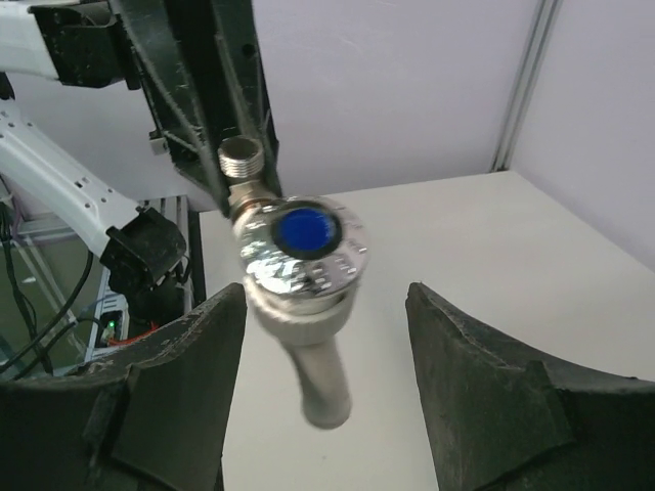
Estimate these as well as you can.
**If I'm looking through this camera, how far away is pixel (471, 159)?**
37.4 inches.

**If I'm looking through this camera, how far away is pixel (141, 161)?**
28.9 inches.

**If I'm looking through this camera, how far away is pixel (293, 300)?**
4.3 inches.

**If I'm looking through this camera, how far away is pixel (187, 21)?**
8.4 inches.

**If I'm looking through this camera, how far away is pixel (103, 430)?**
2.1 inches.

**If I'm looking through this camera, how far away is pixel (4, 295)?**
26.5 inches.

